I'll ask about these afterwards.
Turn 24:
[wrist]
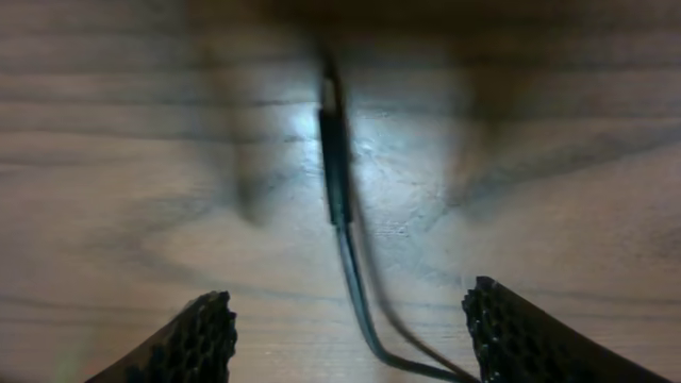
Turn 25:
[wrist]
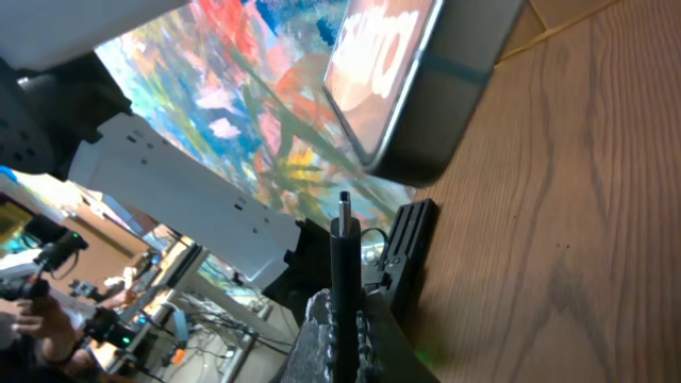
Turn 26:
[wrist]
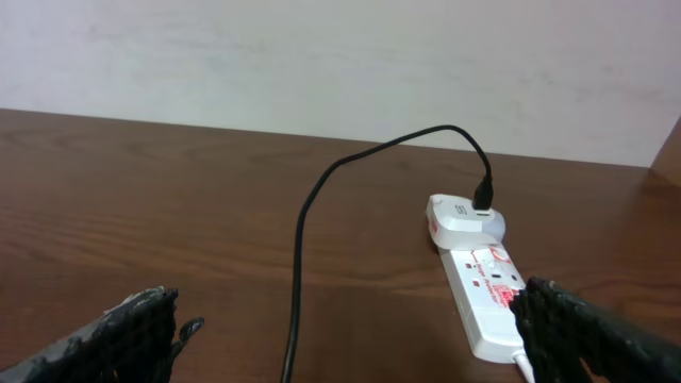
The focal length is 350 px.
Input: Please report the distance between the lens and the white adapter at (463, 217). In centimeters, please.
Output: 33.3cm.
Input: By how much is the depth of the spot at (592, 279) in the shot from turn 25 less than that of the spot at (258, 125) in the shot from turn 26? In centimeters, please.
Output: 33.3cm.
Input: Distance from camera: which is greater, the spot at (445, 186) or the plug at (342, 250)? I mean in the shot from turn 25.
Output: The spot at (445, 186).
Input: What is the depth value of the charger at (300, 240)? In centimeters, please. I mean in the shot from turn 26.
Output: 37.7cm.
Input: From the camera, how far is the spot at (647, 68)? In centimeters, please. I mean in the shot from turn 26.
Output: 52.9cm.
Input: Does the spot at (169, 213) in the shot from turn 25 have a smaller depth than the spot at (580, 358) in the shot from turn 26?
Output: Nope.
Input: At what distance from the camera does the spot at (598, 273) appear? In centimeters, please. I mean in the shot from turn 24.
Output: 11.7cm.
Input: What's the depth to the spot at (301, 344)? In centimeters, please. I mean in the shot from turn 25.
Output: 6.6cm.
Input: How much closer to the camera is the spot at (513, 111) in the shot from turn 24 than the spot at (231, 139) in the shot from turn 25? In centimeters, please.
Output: 123.1cm.
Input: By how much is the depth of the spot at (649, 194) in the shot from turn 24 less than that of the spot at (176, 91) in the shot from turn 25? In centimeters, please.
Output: 115.0cm.
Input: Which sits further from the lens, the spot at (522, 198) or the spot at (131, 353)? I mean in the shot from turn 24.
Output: The spot at (522, 198).
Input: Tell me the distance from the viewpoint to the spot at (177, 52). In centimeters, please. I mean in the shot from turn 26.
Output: 55.6cm.
